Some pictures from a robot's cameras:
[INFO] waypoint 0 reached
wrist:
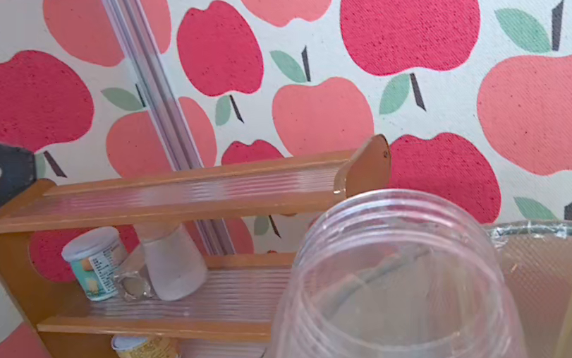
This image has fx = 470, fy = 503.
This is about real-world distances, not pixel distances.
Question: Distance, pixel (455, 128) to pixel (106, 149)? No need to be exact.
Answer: around 595 mm

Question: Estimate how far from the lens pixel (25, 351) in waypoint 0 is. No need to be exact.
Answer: around 789 mm

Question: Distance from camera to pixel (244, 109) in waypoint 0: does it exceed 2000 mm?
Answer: no

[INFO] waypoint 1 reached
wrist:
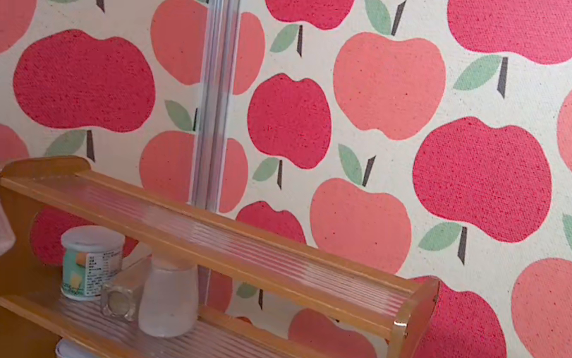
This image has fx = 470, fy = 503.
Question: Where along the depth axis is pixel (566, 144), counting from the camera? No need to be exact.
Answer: around 491 mm

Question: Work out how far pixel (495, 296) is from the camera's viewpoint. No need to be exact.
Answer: around 547 mm

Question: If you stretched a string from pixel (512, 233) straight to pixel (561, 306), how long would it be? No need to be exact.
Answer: around 97 mm

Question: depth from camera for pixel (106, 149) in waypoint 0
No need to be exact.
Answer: around 882 mm

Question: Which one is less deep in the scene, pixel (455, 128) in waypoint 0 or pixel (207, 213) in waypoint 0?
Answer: pixel (207, 213) in waypoint 0

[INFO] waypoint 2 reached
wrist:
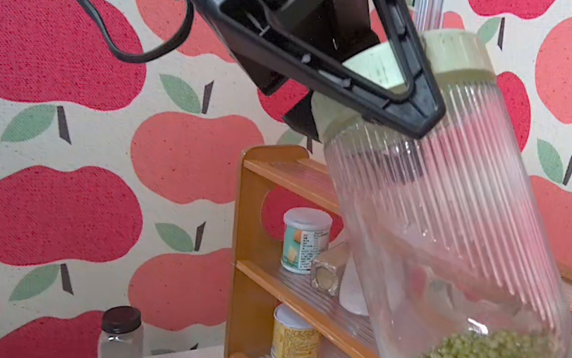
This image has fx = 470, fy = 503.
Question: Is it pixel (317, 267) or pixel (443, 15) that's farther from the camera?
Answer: pixel (443, 15)

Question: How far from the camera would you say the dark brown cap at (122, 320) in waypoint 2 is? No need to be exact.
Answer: around 634 mm

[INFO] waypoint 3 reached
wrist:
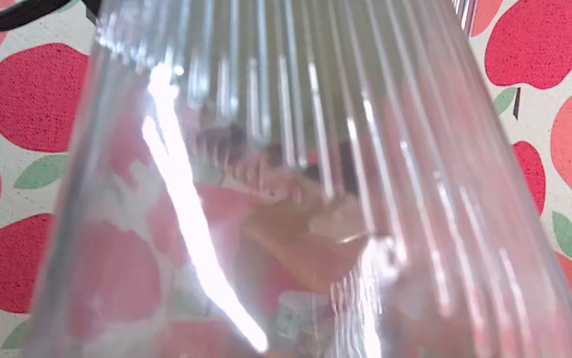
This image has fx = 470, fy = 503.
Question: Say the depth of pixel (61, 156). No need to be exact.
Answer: around 691 mm

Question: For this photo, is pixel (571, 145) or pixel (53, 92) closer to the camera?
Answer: pixel (571, 145)

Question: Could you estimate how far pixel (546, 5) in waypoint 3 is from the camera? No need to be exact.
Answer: around 638 mm

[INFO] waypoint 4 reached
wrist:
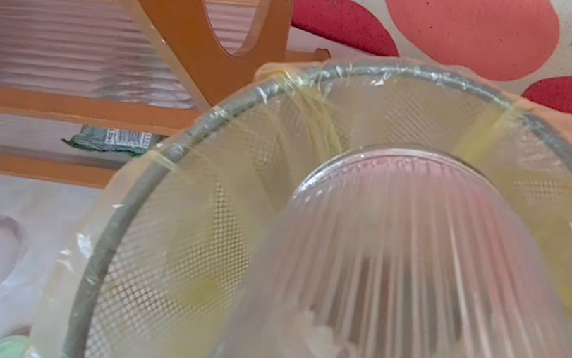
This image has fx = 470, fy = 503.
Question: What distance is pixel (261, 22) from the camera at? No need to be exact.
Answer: around 390 mm

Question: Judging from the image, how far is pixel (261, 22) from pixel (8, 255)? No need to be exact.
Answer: around 382 mm

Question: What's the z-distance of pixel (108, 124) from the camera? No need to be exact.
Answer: around 411 mm

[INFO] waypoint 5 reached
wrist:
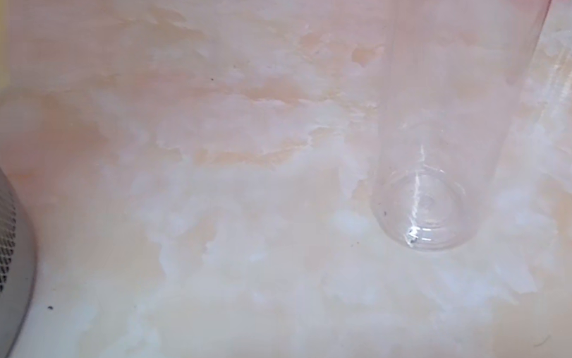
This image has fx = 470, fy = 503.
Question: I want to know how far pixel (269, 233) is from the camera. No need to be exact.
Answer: around 225 mm

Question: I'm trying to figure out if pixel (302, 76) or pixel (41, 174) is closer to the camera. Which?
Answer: pixel (41, 174)

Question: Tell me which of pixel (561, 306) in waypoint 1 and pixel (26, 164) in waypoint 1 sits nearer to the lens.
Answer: pixel (561, 306) in waypoint 1

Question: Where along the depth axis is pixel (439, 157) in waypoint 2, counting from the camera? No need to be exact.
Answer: around 155 mm

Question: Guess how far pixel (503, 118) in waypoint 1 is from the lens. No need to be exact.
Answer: around 545 mm

